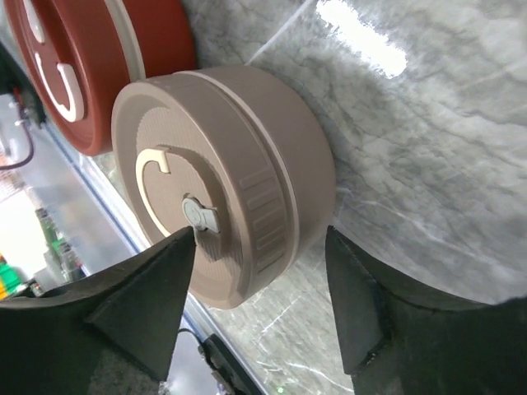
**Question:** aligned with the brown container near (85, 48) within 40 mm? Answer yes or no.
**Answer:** No

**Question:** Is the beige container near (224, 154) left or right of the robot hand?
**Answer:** From what I can see, left.

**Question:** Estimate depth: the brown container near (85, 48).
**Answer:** Maybe 148 mm.

